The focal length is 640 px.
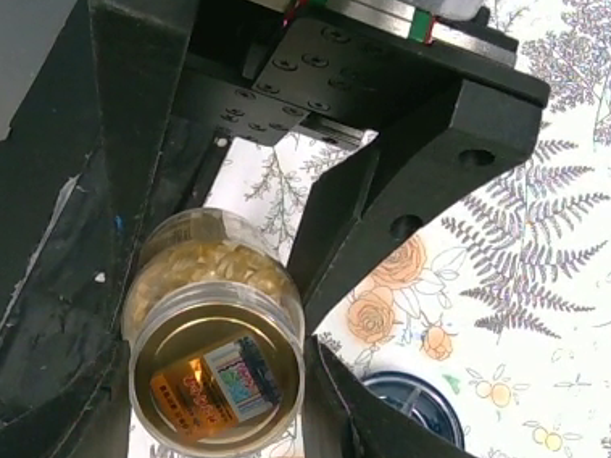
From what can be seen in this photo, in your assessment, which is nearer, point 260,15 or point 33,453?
point 33,453

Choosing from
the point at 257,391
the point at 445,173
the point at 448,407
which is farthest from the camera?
the point at 448,407

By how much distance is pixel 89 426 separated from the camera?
0.289 ft

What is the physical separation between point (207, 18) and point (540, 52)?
335 mm

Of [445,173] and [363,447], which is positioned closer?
[363,447]

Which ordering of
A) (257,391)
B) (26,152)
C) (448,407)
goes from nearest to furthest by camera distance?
1. (257,391)
2. (448,407)
3. (26,152)

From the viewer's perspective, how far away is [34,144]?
14.75 inches

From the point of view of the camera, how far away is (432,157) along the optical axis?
153 millimetres

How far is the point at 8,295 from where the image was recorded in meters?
0.342

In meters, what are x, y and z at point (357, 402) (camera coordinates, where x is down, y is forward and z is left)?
(0.029, 0.105, -0.008)

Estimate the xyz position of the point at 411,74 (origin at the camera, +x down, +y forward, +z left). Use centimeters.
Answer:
(-3.5, 15.0, -2.4)

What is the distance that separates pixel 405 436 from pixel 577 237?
1.124ft

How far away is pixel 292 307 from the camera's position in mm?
159

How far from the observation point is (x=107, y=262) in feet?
1.181

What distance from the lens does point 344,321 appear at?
362 millimetres

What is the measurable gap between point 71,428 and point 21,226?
303 mm

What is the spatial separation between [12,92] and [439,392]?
31.1 centimetres

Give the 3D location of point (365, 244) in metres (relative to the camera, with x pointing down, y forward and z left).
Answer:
(0.005, 0.180, -0.016)

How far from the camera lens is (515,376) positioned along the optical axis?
36.4 cm

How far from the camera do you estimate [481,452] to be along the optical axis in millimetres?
348

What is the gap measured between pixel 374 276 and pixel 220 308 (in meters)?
0.245

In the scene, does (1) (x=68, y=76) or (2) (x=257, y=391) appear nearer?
(2) (x=257, y=391)
